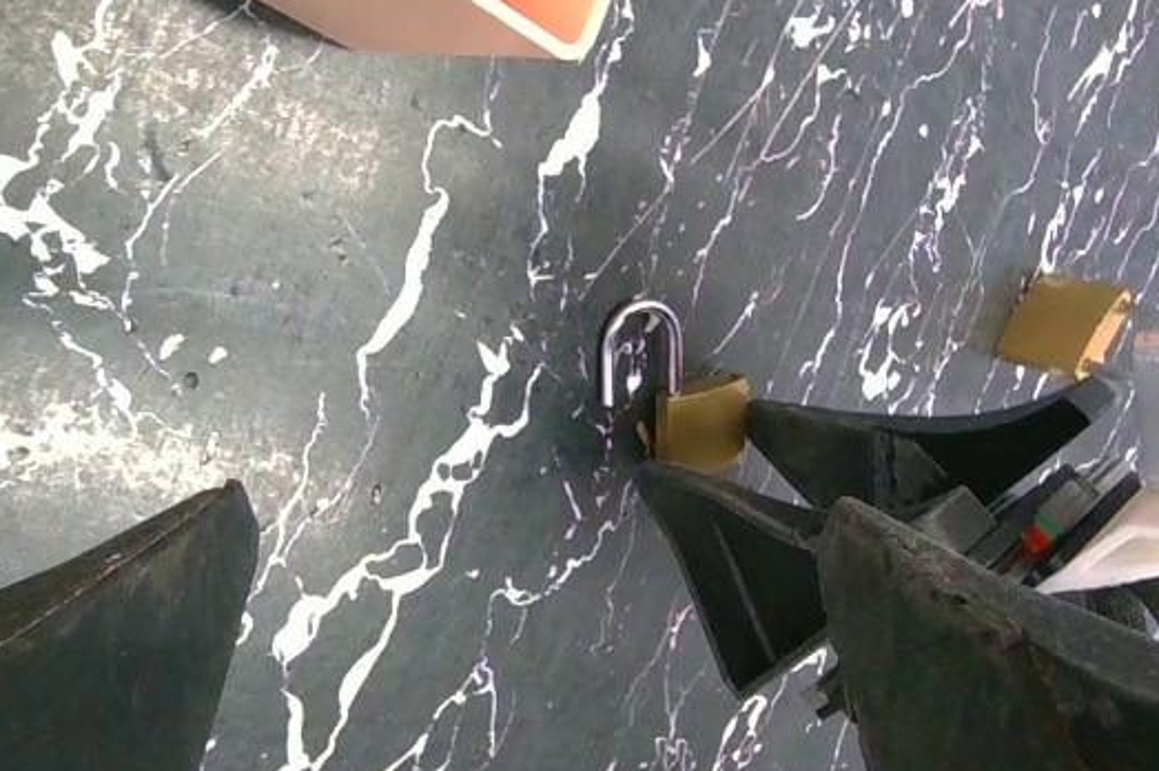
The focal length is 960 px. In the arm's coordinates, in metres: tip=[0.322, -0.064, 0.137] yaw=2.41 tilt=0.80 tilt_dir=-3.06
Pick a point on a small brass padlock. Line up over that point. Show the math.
Small brass padlock: pixel (694, 437)
Going straight down, the gripper lands at: (255, 325)
Gap right in the picture ≈ 0.144 m
Gap up in the picture ≈ -0.059 m
Picture right, in the arm's axes = (cos(yaw), sin(yaw)) = (cos(2.41), sin(2.41)) = (-0.744, 0.668)
Picture up, in the arm's axes = (-sin(yaw), cos(yaw)) = (-0.668, -0.744)
Move = gap right × picture right + gap up × picture up = 0.144 × (-0.744, 0.668) + (-0.059) × (-0.668, -0.744) = (-0.068, 0.140) m
Target = tip + move = (0.322, -0.064) + (-0.068, 0.140) = (0.254, 0.076) m
Length of the move = √((-0.068)² + 0.140²) = 0.156 m
Lined up before the move (within 0.02 m)? 0.156 ≥ 0.02, so no
